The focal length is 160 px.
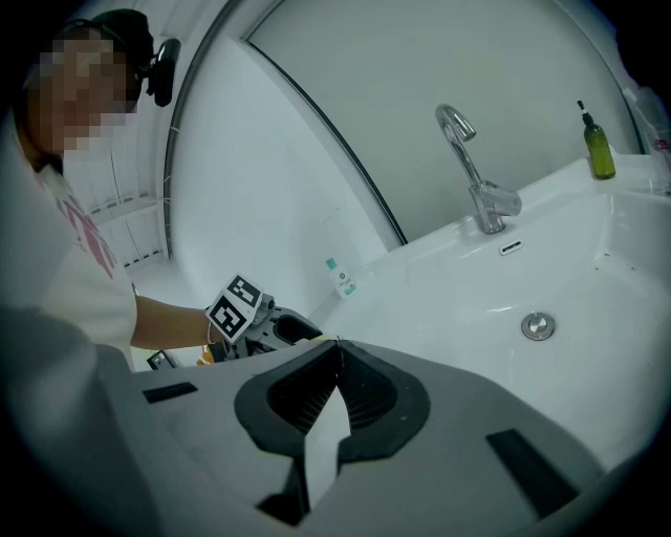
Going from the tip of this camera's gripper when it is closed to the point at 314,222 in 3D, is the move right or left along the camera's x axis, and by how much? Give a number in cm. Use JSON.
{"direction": "left", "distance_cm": 7.2}

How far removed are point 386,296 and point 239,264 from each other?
0.878 m

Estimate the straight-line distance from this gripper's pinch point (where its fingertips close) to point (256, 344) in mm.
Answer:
176

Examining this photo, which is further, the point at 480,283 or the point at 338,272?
the point at 338,272

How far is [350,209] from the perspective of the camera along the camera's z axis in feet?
1.528

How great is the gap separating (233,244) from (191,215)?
0.463m

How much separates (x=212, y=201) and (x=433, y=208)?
4.012ft

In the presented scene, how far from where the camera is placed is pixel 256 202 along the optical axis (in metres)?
0.655

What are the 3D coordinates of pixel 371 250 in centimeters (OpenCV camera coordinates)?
(10.9, -4.5, 48.2)

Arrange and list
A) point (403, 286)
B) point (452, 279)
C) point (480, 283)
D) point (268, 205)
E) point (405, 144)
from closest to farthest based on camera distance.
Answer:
point (480, 283), point (452, 279), point (403, 286), point (405, 144), point (268, 205)

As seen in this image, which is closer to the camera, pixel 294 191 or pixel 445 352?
pixel 445 352

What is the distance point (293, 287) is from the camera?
0.742 m

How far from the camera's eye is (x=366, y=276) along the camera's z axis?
486 mm

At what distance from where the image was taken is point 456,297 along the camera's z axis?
0.711 ft

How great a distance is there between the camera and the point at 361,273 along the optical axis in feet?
1.639

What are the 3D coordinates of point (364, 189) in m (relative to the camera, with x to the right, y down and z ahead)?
(0.106, -0.288, 0.566)

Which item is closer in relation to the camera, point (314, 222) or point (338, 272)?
point (338, 272)

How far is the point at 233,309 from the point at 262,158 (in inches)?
24.73

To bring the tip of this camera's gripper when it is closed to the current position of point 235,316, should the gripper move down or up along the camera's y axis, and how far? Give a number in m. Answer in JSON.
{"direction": "down", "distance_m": 0.021}

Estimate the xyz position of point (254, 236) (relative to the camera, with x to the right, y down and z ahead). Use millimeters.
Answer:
(-419, -144, 750)

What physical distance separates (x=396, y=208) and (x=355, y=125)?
365mm

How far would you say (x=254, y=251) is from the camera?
795mm

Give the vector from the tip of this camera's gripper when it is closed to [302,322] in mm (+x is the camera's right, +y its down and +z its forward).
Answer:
(-60, 62, 194)

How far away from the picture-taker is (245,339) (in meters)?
0.207

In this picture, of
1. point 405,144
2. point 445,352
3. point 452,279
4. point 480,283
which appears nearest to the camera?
point 445,352

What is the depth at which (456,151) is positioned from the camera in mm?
228

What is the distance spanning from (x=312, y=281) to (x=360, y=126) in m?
0.654
